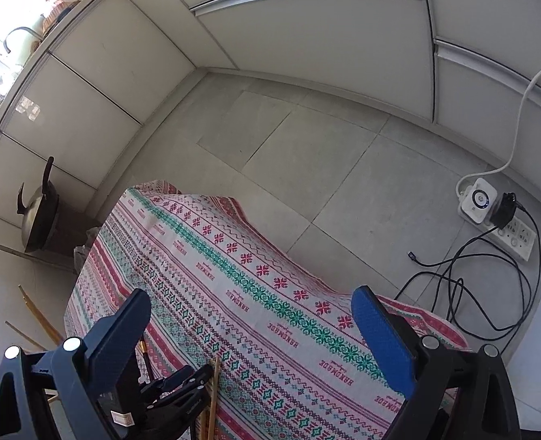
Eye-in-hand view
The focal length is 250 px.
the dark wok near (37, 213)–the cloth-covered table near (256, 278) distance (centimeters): 93.2
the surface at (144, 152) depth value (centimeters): 111.4
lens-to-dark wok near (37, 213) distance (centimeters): 63.7
